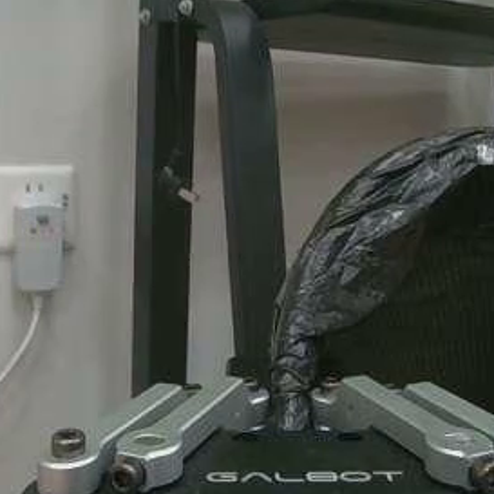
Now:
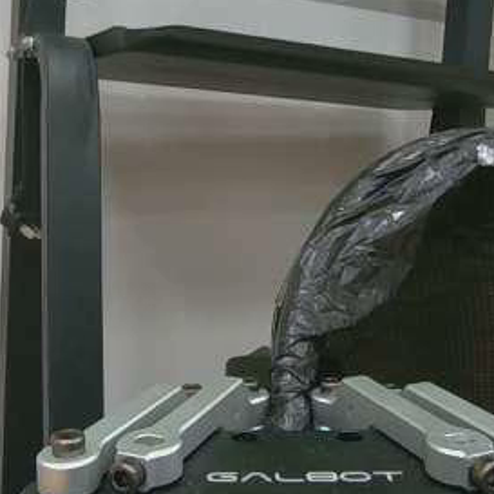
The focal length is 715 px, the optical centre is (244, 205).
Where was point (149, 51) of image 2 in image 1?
[331, 13]
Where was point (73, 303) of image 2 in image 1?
[261, 263]
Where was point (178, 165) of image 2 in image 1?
hidden
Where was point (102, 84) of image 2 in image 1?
[199, 47]
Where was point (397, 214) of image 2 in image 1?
moved
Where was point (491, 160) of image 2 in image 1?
on the gripper
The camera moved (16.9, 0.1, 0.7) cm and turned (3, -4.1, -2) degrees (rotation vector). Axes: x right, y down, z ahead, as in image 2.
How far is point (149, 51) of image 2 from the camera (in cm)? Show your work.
Match in image 1: (331, 13)
Lens distortion: small
Corrected for the turn = (331, 13) rotated by (-3, 4.1, 2) degrees = (388, 55)
Parallax in x = 388 - 149 = 239 px
Pixels from centre = 388 - 244 = 144 px
Depth = (focal length * move right - pixels from centre * move ahead) / parallax = (715 * 16.9 - 144 * 0.7) / 239 = (12083.5 - 100.8) / 239 = 11982.7 / 239 = 50.1 cm
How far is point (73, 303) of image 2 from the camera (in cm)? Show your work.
Match in image 1: (261, 263)
Lens distortion: small
Corrected for the turn = (261, 263) rotated by (-3, 4.1, 2) degrees = (310, 303)
Parallax in x = 310 - 73 = 237 px
Pixels from centre = 310 - 244 = 66 px
Depth = (focal length * move right - pixels from centre * move ahead) / parallax = (715 * 16.9 - 66 * 0.7) / 237 = (12083.5 - 46.2) / 237 = 12037.3 / 237 = 50.8 cm
